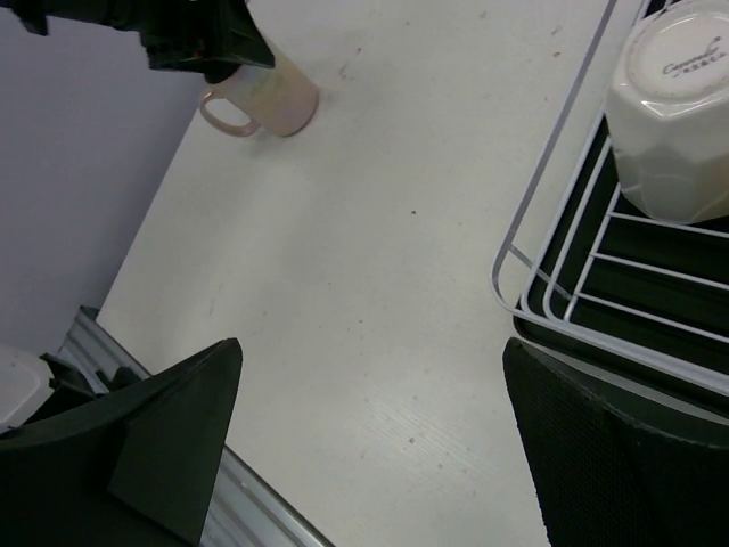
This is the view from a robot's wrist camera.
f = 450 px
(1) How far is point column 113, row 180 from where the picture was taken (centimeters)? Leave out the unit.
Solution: 72.0
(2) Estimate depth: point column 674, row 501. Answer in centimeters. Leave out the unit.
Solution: 6.4
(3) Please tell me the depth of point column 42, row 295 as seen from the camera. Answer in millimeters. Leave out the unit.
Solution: 696
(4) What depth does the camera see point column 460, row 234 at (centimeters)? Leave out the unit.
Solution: 41.2
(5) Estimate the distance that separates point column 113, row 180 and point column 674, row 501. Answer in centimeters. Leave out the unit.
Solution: 82.8
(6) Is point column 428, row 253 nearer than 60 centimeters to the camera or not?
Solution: yes
